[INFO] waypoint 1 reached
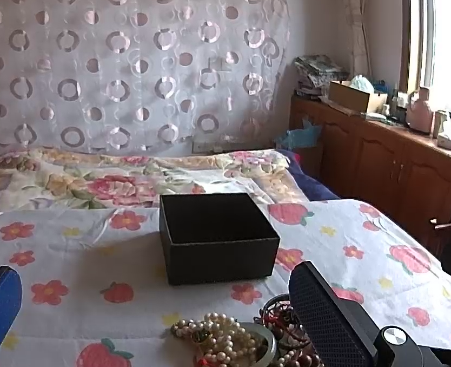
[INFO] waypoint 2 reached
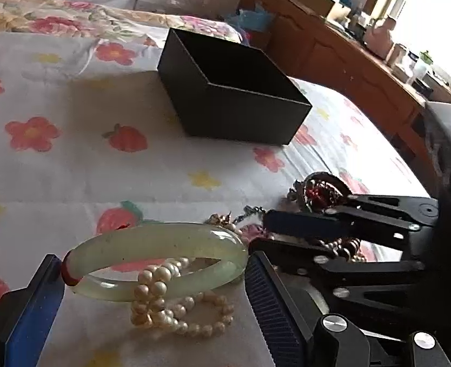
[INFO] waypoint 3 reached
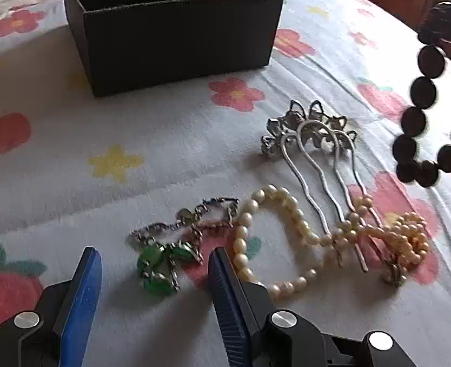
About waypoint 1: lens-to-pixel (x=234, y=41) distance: 214 centimetres
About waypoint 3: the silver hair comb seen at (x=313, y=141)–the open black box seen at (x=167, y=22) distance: 10 centimetres
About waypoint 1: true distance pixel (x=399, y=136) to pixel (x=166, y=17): 157 centimetres
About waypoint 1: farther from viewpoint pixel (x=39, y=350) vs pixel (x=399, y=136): pixel (x=399, y=136)
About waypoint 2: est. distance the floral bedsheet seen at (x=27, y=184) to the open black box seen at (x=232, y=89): 18 centimetres
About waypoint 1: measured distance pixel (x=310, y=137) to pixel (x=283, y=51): 68 centimetres
